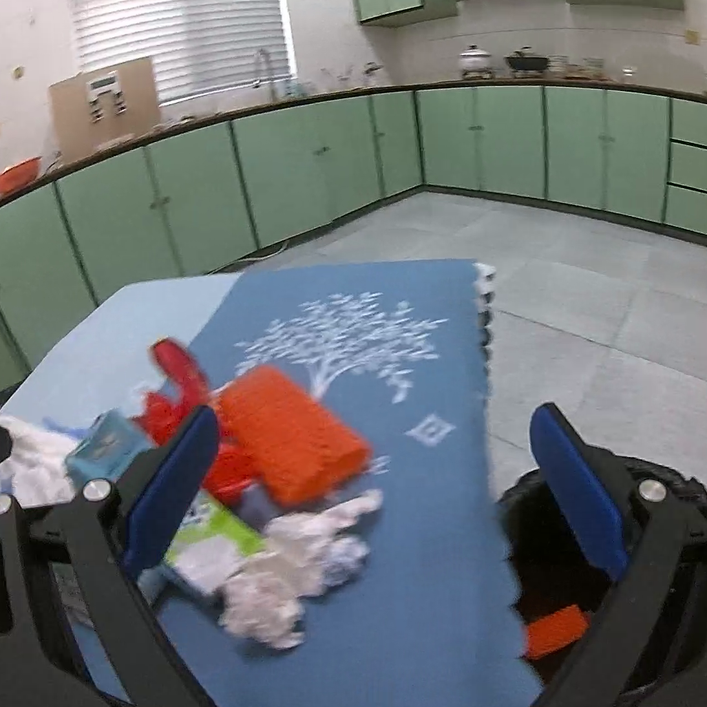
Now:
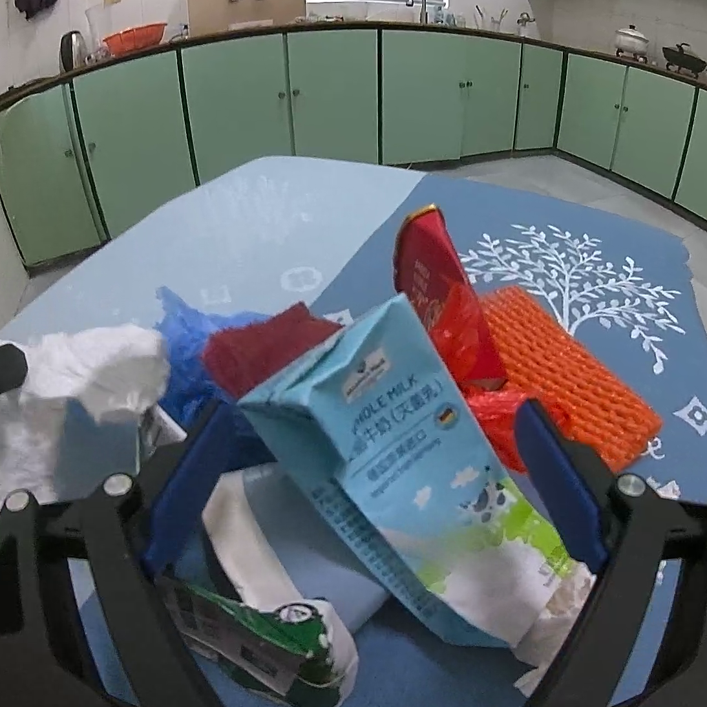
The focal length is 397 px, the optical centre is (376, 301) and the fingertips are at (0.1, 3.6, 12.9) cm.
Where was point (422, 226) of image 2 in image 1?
[159, 352]
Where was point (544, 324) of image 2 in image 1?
[278, 390]
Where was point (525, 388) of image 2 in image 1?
[234, 445]
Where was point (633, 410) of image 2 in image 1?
[330, 441]
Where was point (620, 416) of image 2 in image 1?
[317, 449]
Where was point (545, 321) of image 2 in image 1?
[281, 388]
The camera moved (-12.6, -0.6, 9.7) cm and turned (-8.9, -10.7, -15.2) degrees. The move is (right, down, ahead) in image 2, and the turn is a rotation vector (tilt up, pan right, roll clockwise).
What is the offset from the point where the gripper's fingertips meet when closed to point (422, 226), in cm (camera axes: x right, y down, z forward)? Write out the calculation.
Same point in image 1: (159, 352)
Lens distortion: too large to triangulate
Estimated depth ≈ 17.2 cm
Right of the camera = (x − centre x) × depth / focal length = (422 − 376) × 17.2 / 397 = 2.0 cm
Down from the camera = (y − centre y) × depth / focal length = (226 − 301) × 17.2 / 397 = -3.2 cm
Offset = (right, down, depth) − fingertips = (2.0, -3.2, 17.2) − (0.1, 3.6, 12.9) = (1.9, -6.8, 4.3) cm
Between the fingers? no
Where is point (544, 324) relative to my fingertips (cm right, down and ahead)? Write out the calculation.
Same point in image 1: (278, 390)
Lens distortion: too large to triangulate
Estimated depth ≈ 21.9 cm
Right of the camera ≈ 9.9 cm
Down from the camera ≈ 1.4 cm
Offset = (right, down, depth) − fingertips = (9.9, 1.4, 21.9) − (0.1, 3.6, 12.9) = (9.8, -2.2, 9.0) cm
Between the fingers? no
